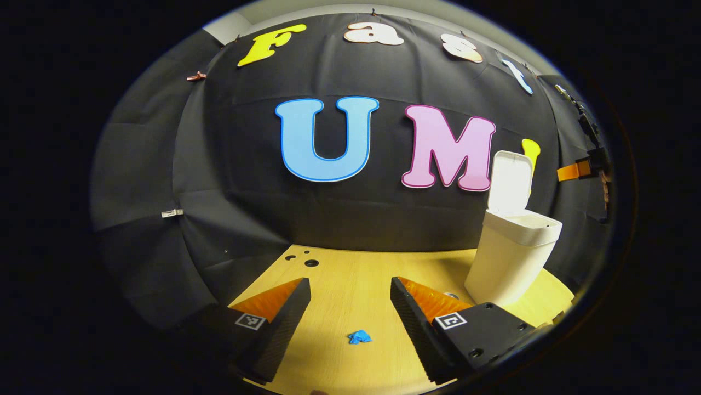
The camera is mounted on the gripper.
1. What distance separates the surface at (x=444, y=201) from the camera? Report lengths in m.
The depth is 0.553 m.
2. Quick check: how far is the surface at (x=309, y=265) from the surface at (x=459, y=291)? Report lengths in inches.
Roughly 20.3 in.
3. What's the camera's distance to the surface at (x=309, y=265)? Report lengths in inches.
22.4 in or so.
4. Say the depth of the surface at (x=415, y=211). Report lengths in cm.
Roughly 57.7 cm from the viewpoint.
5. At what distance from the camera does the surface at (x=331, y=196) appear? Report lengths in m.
Looks like 0.573 m.
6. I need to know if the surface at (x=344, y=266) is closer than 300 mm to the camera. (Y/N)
N
